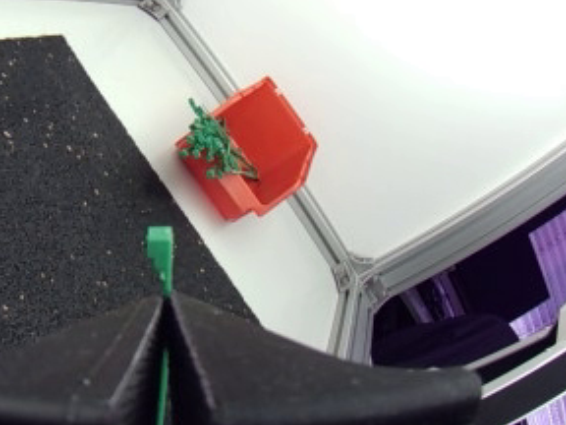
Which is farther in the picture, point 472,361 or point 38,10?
point 472,361

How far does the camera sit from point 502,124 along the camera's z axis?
77.4cm

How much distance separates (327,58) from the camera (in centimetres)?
79.4

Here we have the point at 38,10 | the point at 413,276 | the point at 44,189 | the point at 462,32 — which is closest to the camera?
the point at 44,189

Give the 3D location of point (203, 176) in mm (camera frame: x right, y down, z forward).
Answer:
(-107, -49, 592)

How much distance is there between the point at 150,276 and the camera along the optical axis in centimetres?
41.2

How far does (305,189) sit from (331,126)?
13.2cm

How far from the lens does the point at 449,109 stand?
2.577 ft

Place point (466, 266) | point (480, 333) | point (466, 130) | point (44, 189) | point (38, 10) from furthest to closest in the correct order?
point (466, 266) → point (480, 333) → point (466, 130) → point (38, 10) → point (44, 189)

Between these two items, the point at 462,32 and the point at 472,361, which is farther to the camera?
the point at 472,361

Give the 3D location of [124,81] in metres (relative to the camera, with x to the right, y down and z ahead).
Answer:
(-0.213, -0.181, 0.567)

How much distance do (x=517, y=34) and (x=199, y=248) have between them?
688 mm

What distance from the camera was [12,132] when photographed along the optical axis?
0.34 metres

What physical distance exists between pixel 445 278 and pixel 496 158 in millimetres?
1376

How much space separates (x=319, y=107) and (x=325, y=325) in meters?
0.40

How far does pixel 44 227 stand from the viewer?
0.33 meters

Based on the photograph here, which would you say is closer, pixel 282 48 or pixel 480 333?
pixel 282 48

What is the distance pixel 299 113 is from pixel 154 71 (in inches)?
11.73

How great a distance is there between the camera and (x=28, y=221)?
313 millimetres

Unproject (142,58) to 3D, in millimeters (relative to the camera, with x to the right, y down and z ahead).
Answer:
(-215, -246, 651)

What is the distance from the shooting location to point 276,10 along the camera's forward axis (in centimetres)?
77.7

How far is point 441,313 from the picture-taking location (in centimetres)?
190.8

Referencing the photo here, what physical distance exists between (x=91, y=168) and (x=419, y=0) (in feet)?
2.11
